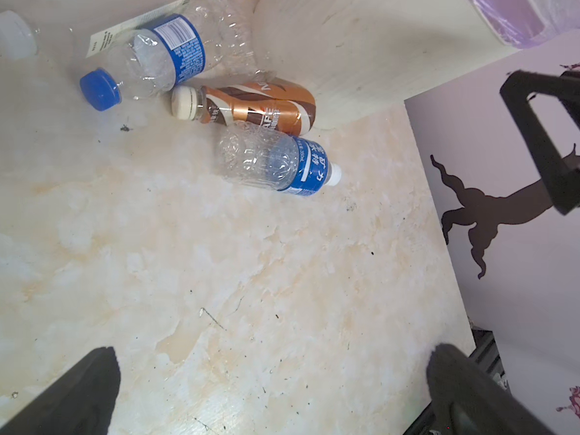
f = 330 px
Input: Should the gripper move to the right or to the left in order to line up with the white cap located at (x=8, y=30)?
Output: Left
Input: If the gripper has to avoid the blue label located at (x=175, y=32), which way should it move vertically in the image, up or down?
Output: Down
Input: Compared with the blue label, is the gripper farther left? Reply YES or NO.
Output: NO
